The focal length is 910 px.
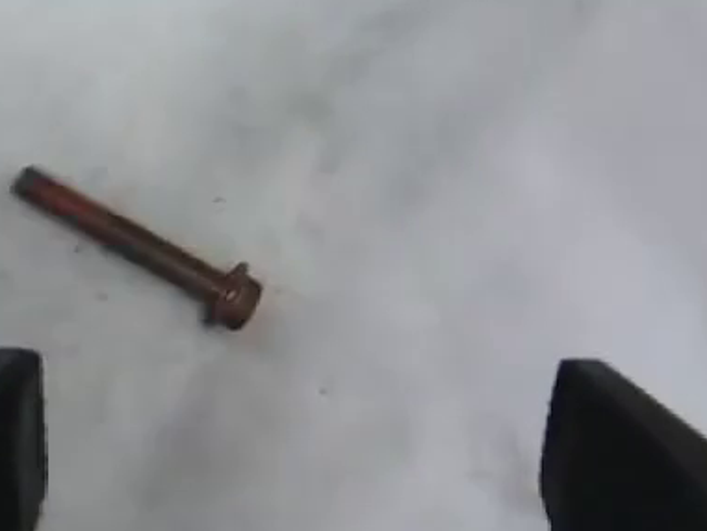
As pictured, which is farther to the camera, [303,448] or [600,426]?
[303,448]

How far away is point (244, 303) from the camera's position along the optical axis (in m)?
0.256

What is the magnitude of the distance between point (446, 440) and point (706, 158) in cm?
17.6

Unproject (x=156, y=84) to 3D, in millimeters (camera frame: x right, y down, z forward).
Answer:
(-59, -54, 269)

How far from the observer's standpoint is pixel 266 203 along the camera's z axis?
0.910 ft

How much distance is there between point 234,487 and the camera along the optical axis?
0.250 m

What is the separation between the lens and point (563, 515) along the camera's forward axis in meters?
0.118

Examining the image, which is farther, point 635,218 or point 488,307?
point 635,218

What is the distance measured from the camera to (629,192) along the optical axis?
355 mm

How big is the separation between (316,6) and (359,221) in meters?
0.077

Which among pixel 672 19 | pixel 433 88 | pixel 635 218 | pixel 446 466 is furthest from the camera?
pixel 672 19

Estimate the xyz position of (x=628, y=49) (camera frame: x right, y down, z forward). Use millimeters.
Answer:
(112, -88, 377)

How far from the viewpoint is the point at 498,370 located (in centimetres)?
30.3

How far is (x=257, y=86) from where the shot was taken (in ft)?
0.939

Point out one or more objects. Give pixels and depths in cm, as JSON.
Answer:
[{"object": "bolt", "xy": [140, 246], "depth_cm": 24.9}]

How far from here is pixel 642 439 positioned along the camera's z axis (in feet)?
0.324

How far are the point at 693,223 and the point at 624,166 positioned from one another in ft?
0.118

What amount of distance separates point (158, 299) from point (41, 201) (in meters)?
0.042
